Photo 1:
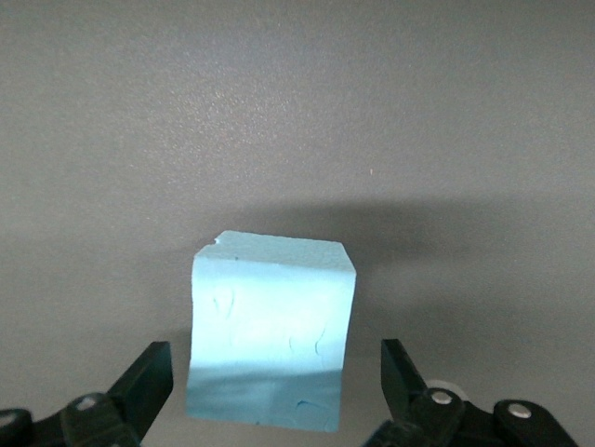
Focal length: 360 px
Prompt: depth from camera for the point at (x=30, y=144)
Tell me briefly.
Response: Close to 17.5 cm.

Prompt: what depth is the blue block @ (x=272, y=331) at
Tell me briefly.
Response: 12.3 cm from the camera.

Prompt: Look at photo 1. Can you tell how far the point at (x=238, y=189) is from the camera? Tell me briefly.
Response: I'd say 17.7 cm.

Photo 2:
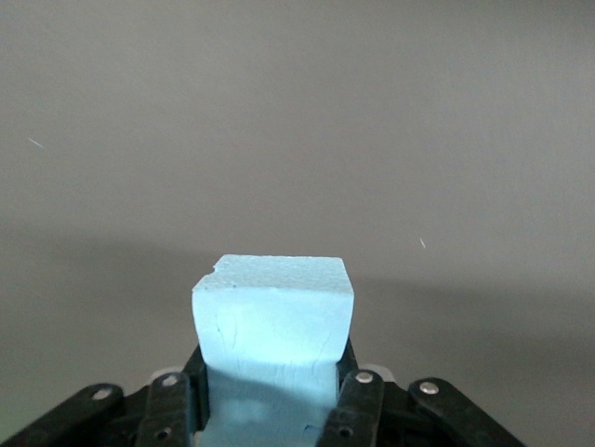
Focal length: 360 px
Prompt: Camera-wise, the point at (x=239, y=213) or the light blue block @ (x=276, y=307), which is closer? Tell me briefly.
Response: The light blue block @ (x=276, y=307).

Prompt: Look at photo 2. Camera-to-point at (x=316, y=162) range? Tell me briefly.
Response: 37.7 cm, roughly.

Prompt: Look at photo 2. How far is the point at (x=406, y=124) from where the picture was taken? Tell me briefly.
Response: About 36.6 cm from the camera.

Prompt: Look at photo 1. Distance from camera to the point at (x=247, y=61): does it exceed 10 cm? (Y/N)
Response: Y

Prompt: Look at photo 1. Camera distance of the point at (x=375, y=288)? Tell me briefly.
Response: Approximately 18.2 cm.

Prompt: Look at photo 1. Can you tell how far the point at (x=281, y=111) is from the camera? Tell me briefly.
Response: Roughly 17.1 cm.

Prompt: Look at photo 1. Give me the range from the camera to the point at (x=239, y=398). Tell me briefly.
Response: It's roughly 12.7 cm from the lens.

